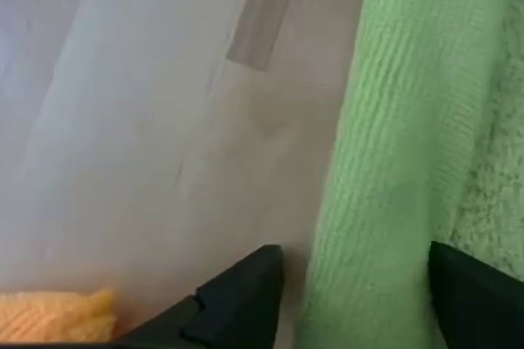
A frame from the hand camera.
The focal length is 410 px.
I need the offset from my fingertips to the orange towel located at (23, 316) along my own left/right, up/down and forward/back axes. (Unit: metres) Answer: left: 0.077, down: 0.003 and back: 0.021
